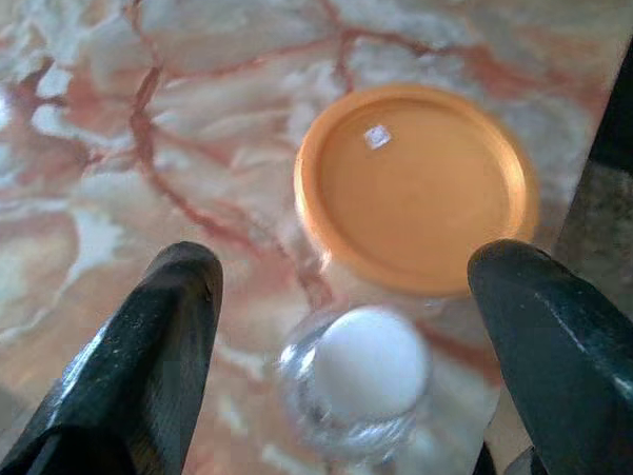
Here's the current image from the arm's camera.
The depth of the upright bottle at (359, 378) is 100mm.
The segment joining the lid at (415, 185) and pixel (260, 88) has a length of 158mm.
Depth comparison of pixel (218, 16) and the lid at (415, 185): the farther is pixel (218, 16).
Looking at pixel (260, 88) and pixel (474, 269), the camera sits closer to pixel (474, 269).
